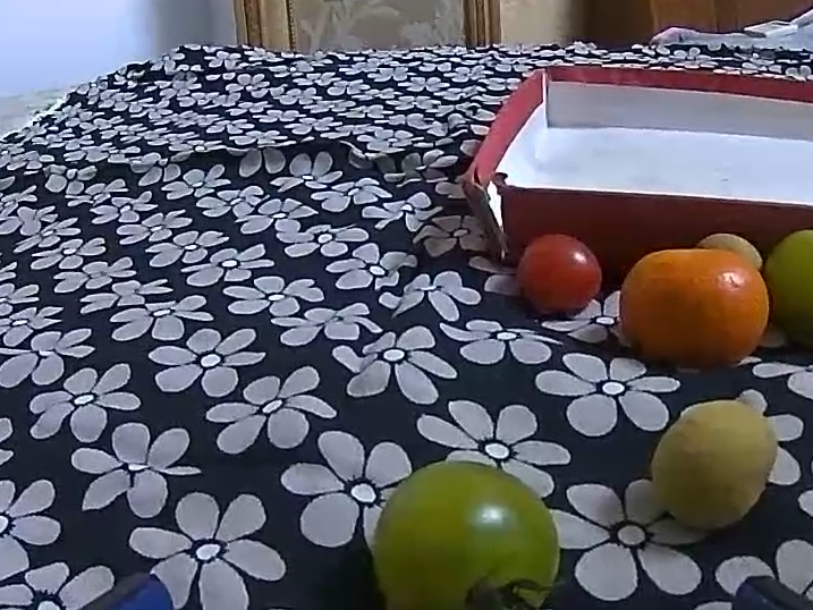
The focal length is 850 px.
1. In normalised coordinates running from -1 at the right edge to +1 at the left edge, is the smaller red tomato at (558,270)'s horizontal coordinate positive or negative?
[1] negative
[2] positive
[1]
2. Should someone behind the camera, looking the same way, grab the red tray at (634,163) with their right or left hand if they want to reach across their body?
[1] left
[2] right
[1]
